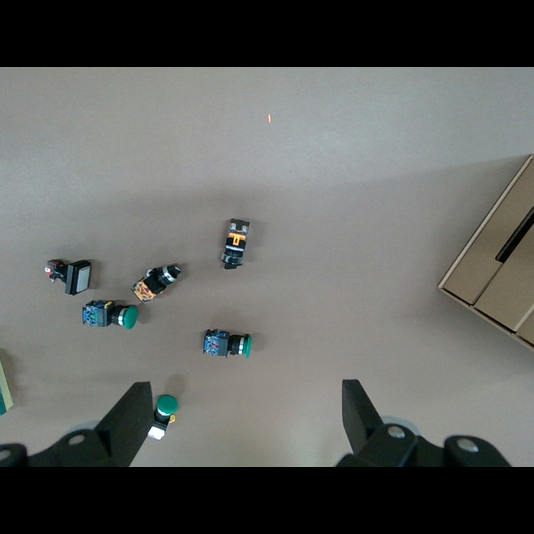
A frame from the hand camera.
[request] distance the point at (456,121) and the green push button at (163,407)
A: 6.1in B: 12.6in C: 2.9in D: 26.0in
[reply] D
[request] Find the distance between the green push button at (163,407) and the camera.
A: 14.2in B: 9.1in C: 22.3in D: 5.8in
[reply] C
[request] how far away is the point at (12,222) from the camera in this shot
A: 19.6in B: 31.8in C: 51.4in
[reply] A
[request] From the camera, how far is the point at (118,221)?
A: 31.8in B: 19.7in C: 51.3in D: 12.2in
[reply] B
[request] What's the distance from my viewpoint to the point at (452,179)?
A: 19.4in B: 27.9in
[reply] A
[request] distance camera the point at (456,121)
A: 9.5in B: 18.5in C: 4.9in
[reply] B
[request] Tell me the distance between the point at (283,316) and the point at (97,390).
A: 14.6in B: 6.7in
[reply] A
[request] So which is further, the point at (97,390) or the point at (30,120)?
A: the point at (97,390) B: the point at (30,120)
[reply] A
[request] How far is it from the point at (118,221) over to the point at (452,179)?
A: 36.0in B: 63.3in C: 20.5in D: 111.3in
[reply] C
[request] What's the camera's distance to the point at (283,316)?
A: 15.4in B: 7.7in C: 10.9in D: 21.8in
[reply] D
